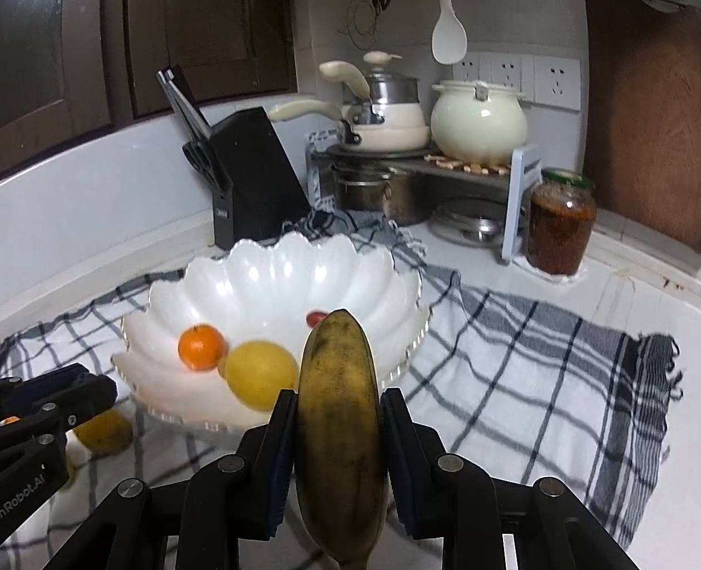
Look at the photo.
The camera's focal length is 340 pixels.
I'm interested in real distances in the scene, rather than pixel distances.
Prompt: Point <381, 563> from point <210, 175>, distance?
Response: Around 54.5 centimetres

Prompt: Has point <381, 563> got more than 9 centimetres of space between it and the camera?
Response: Yes

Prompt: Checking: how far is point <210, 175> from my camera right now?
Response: Around 50.0 centimetres

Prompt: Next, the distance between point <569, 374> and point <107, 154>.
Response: Around 69.2 centimetres

